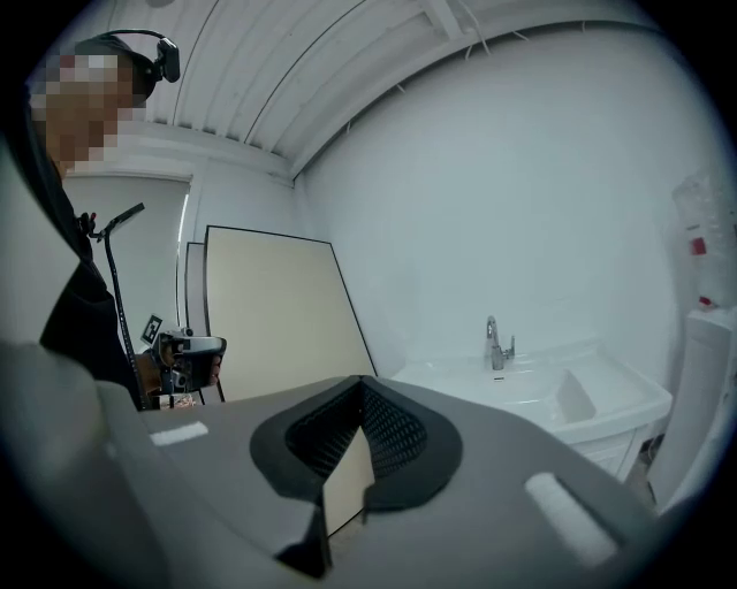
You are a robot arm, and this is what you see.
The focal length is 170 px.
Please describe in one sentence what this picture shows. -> A fisheye view past a grey gripper shows a white-walled room with a sink and tap, cream-coloured panels leaning against the wall, and a person with a blurred face wearing dark clothing and head-mounted equipment on the left.
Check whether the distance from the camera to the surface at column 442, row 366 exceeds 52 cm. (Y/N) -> Y.
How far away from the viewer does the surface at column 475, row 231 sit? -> 77 cm.
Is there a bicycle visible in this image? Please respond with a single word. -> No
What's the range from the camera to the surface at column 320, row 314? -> 108 cm.
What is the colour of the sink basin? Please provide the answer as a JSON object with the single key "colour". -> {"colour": "white"}
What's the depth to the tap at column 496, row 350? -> 66 cm.
